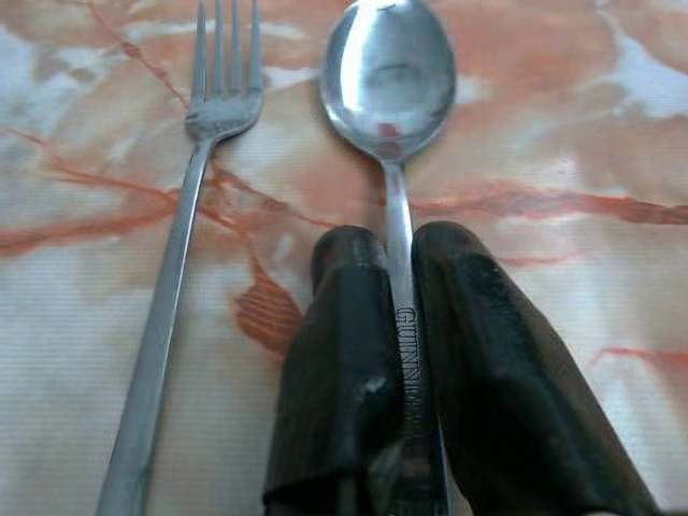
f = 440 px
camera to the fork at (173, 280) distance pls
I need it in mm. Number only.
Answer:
99
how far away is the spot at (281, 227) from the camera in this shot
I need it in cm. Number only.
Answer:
11.0
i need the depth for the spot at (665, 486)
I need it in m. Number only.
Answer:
0.080
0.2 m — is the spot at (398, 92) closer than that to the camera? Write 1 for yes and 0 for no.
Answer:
1
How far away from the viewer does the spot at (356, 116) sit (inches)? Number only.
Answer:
5.2
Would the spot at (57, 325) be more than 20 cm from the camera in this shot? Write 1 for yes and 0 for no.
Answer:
0
